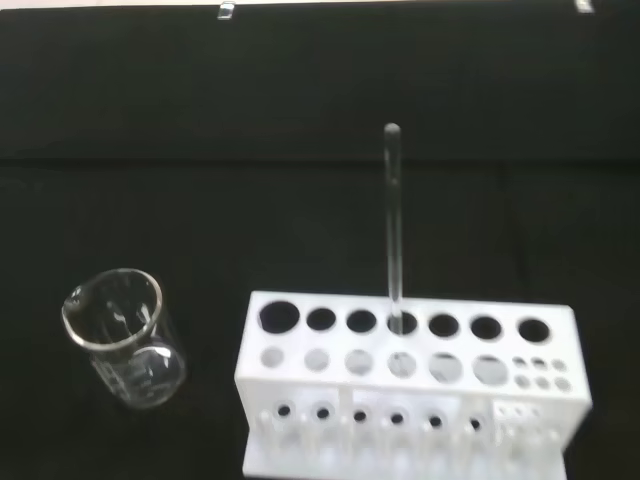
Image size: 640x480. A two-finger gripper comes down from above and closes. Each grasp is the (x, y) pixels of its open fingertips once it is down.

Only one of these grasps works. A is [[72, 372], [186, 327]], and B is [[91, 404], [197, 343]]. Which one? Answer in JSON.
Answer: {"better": "A", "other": "slips"}

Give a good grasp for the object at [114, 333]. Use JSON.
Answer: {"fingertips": [[65, 359], [180, 300]]}

